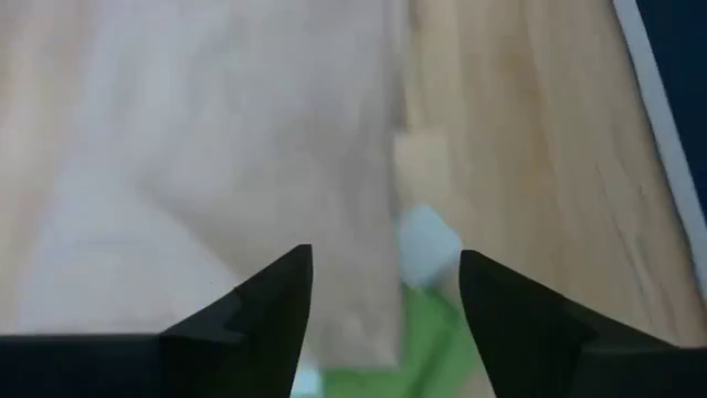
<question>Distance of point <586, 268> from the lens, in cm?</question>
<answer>It's about 18.8cm away.</answer>
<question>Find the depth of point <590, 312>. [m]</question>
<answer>Its depth is about 0.068m.</answer>
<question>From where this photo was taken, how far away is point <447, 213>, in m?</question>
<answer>About 0.204m from the camera.</answer>
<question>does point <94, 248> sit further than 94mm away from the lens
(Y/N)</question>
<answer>Y</answer>
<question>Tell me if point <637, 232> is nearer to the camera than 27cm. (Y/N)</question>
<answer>Y</answer>
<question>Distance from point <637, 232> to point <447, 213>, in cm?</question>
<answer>9.9cm or so.</answer>
